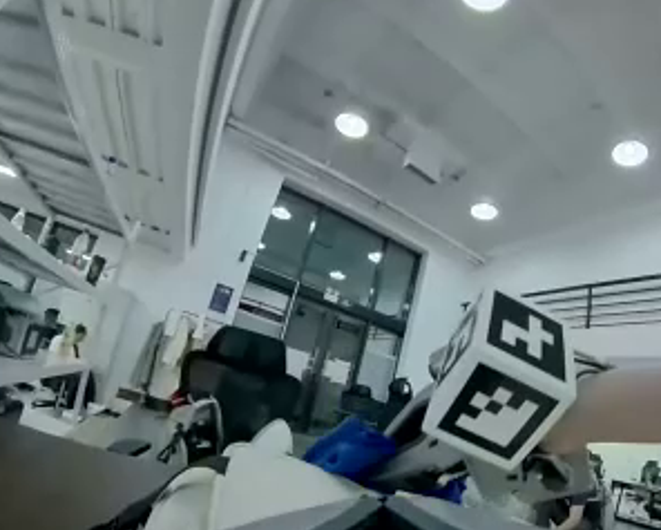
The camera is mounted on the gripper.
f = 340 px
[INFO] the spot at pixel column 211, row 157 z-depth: 308 cm
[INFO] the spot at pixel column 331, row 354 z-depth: 616 cm
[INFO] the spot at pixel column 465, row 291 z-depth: 725 cm
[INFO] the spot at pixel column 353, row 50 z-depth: 500 cm
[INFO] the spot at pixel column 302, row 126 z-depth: 644 cm
